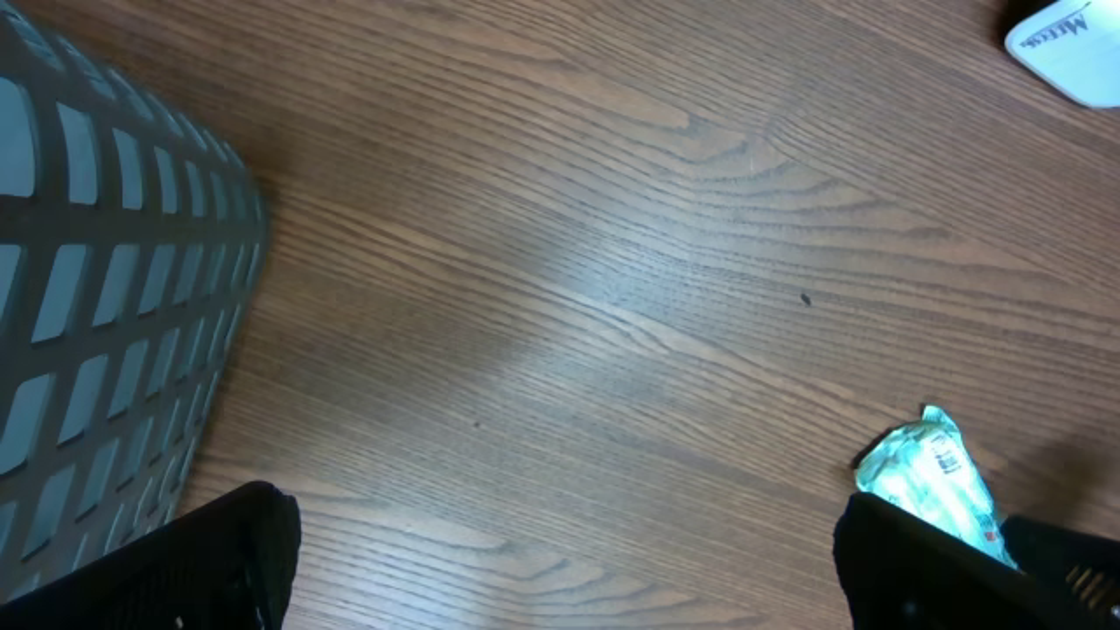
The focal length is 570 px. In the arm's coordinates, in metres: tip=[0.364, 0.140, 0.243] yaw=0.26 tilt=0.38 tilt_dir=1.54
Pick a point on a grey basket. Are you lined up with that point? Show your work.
Grey basket: at (133, 224)
Spot straight below the gripper: (515, 333)
Gap right in the image ≈ -0.115 m
Gap up in the image ≈ 0.052 m
Image right, in the arm's axes = (cos(yaw), sin(yaw)) = (cos(0.26), sin(0.26)) = (0.966, 0.257)
Image up, in the arm's axes = (-sin(yaw), cos(yaw)) = (-0.257, 0.966)
Move = gap right × image right + gap up × image up = -0.115 × (0.966, 0.257) + 0.052 × (-0.257, 0.966) = (-0.124, 0.021) m
New position = tip + move = (0.364, 0.140) + (-0.124, 0.021) = (0.240, 0.161) m
Distance to move = √((-0.124)² + 0.021²) = 0.126 m
Lined up (within 0.02 m)? 0.126 ≥ 0.02, so no
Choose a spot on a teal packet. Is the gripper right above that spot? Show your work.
Teal packet: at (916, 471)
Spot straight below the gripper: (515, 333)
Gap right in the image ≈ 0.255 m
Gap up in the image ≈ -0.088 m
Image right, in the arm's axes = (cos(yaw), sin(yaw)) = (cos(0.26), sin(0.26)) = (0.966, 0.257)
Image up, in the arm's axes = (-sin(yaw), cos(yaw)) = (-0.257, 0.966)
Move = gap right × image right + gap up × image up = 0.255 × (0.966, 0.257) + (-0.088) × (-0.257, 0.966) = (0.269, -0.019) m
New position = tip + move = (0.364, 0.140) + (0.269, -0.019) = (0.633, 0.121) m
Distance to move = √(0.269² + (-0.019)²) = 0.270 m
Lined up (within 0.02 m)? 0.270 ≥ 0.02, so no
